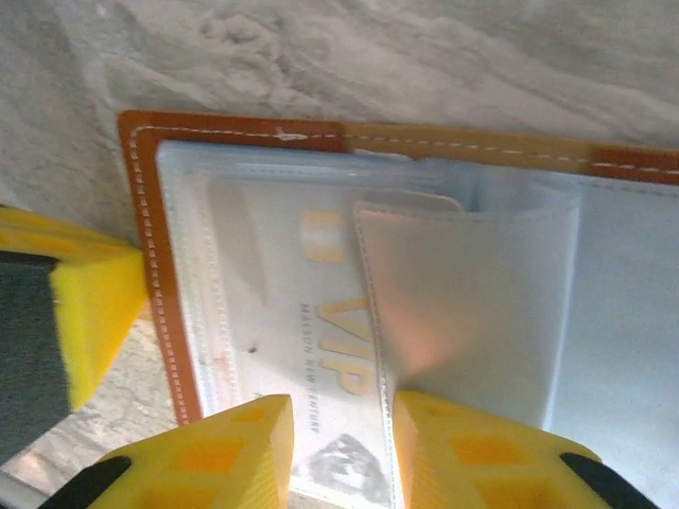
> What's the depth of point (361, 317) in this frame?
(A) 9.6 cm (B) 6.0 cm
A
> From where this photo was taken, how far away is point (273, 484)?
(A) 7.1 cm (B) 14.3 cm (C) 3.5 cm (D) 28.7 cm
A
> Which is the more faraway one, point (134, 428) or point (28, 434)?
(A) point (28, 434) (B) point (134, 428)
B
